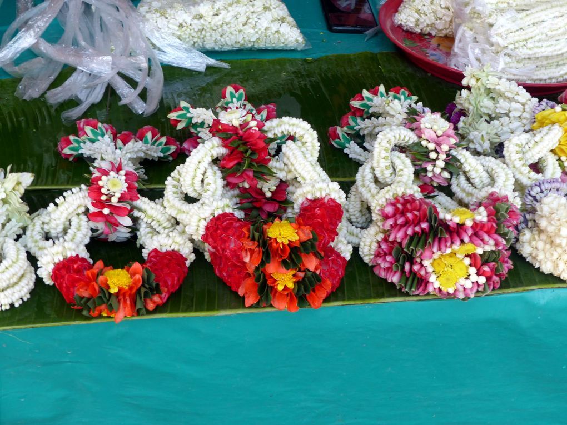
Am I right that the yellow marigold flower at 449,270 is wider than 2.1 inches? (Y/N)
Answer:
N
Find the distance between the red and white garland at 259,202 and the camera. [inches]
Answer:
approximately 30.4 inches
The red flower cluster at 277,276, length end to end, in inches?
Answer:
approximately 4.5 inches
